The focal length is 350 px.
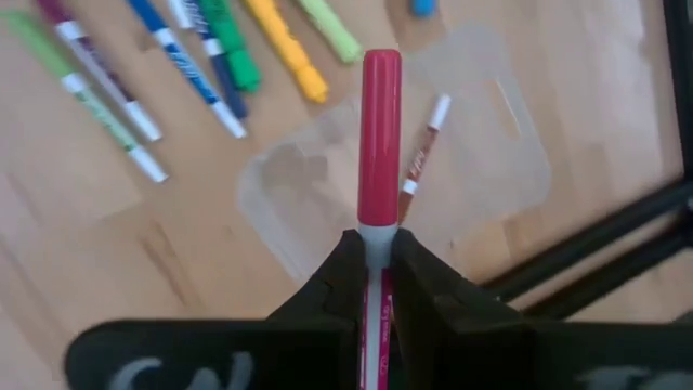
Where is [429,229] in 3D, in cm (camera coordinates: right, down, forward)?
(7.9, 3.2, 33.2)

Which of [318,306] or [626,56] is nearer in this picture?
[318,306]

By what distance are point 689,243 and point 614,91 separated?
0.187m

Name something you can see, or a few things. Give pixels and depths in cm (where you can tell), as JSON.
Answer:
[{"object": "pink marker", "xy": [380, 137], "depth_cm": 9.5}, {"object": "clear bin", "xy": [475, 163]}]

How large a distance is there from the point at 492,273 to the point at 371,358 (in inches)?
11.59

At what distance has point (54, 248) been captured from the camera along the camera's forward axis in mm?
234

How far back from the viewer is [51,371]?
0.241 metres

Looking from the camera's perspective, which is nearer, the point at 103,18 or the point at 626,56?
the point at 103,18

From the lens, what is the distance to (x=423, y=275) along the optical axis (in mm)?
74

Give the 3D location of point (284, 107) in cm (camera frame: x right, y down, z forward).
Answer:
(-4.9, -6.9, 27.7)

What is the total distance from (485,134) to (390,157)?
0.260 meters

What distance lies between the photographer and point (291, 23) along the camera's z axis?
0.268 m

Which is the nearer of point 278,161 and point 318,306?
point 318,306

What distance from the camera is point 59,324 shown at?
239 mm

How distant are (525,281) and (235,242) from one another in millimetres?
280

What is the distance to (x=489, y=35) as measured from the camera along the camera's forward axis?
11.71 inches

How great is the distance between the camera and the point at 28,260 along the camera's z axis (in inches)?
9.09

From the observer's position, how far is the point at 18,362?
23.5cm
